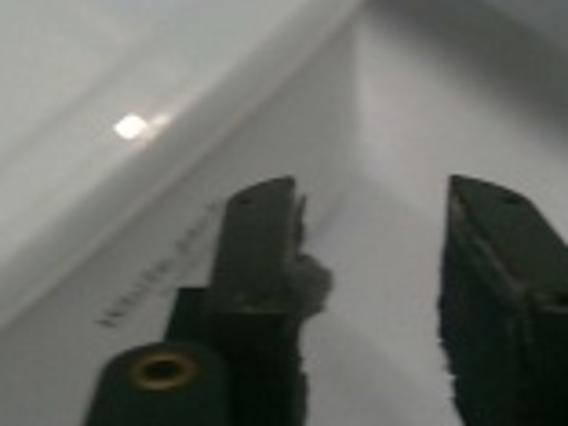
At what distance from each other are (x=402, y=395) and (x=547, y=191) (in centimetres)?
5.1

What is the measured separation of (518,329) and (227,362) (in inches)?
1.10

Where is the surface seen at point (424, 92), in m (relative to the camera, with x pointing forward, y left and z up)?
(0.175, -0.031, 0.027)

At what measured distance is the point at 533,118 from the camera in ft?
0.548

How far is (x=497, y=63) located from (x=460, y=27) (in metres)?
0.014

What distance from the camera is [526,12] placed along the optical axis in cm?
18.2

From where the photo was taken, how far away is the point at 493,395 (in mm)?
82

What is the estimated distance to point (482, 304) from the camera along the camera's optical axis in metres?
0.084

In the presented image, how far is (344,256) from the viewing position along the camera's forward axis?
0.157m

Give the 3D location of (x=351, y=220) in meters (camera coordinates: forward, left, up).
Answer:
(0.161, -0.014, -0.001)

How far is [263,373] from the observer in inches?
2.96

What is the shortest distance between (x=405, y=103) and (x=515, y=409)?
0.107 m

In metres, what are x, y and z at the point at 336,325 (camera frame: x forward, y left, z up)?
(0.150, -0.010, -0.021)

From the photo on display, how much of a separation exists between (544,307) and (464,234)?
2.0cm

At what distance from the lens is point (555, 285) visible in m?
0.078

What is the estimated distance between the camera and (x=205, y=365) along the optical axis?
0.070 m

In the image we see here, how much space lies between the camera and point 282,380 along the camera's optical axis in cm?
7.6
